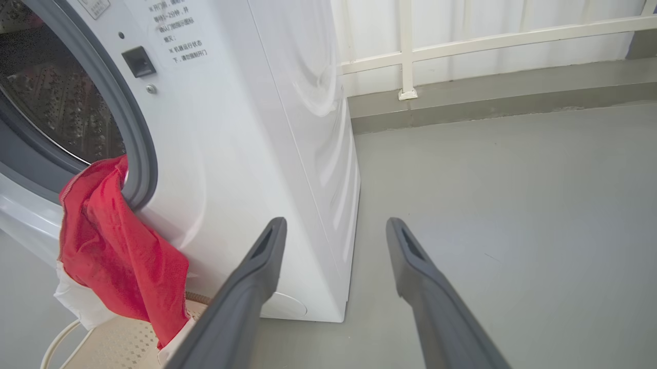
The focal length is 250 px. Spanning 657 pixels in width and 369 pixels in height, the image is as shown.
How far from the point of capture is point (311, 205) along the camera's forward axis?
0.29m

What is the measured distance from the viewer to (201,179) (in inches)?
9.76

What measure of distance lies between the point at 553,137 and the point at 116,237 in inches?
38.36

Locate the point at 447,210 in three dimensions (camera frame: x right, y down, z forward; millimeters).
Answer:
(268, 60, 564)

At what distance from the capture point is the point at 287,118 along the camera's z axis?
9.65 inches

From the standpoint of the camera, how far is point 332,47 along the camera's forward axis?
0.44m

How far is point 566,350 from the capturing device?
0.31m

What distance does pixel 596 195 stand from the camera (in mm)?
491

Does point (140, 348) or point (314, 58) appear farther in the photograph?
point (140, 348)

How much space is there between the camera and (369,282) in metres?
0.47

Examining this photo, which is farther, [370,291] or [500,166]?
[500,166]

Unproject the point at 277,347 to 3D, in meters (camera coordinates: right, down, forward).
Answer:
(-0.084, 0.273, 0.414)

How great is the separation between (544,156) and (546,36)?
41.6 cm

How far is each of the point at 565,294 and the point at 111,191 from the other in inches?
25.58

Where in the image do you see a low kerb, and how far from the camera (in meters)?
(462, 102), 0.812 meters

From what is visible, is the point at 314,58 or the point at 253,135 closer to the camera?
the point at 253,135

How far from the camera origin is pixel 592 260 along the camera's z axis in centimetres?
39.6

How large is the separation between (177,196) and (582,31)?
1132mm
